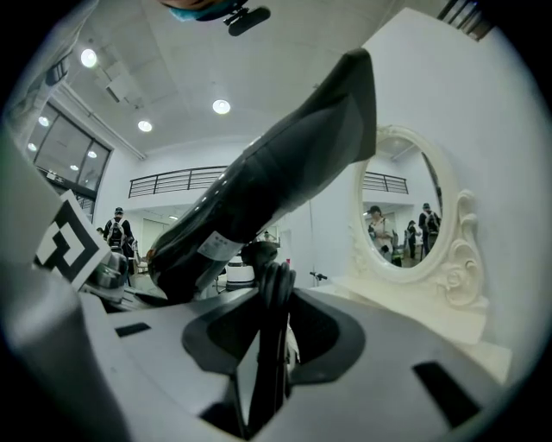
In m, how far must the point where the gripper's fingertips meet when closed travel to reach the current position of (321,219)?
1.184

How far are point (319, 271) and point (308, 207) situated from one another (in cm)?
71.1

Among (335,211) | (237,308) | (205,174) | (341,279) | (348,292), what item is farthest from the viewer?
(205,174)

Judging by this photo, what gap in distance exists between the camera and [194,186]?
350.3cm

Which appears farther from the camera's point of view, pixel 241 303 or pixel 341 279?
pixel 341 279

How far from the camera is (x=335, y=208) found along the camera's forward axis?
95.3 cm

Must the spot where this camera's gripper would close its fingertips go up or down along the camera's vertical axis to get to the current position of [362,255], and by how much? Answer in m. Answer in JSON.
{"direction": "down", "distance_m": 0.126}

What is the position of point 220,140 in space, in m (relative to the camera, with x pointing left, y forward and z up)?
(1.976, 3.844, 2.850)

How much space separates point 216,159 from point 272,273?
459.4cm

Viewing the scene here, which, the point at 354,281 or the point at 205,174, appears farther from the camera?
the point at 205,174

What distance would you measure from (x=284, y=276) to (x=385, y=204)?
6525 millimetres

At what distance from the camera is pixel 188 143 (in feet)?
12.349

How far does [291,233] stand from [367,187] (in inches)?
201.34

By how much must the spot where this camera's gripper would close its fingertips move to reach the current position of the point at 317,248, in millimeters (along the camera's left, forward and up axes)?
(-420, 1188, -208)

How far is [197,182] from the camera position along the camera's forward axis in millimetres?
3524

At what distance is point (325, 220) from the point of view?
112.7 centimetres

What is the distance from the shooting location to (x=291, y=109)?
324.7 centimetres

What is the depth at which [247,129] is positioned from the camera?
3681 mm

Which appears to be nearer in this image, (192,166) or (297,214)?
(297,214)

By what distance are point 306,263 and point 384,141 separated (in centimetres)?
125.1

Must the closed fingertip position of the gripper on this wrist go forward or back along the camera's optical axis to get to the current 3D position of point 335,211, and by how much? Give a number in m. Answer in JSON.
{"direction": "forward", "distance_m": 0.847}

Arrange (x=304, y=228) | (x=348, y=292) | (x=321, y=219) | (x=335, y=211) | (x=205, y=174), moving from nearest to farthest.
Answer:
(x=348, y=292), (x=335, y=211), (x=321, y=219), (x=304, y=228), (x=205, y=174)

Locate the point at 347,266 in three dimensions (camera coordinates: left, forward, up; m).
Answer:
(-0.445, 0.755, -0.279)

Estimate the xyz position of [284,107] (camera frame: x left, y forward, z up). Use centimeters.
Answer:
(-19.9, 321.4, 352.8)

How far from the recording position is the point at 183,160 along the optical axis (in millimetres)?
3641

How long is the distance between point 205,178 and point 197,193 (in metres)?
0.571

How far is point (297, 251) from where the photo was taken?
4.571 ft
